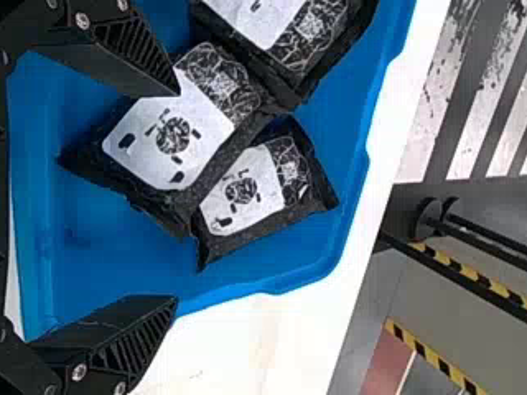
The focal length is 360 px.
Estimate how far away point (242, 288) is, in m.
0.27
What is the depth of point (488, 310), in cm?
214.3
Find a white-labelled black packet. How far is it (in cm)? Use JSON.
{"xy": [168, 144], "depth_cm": 21.1}
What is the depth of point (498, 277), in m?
2.25
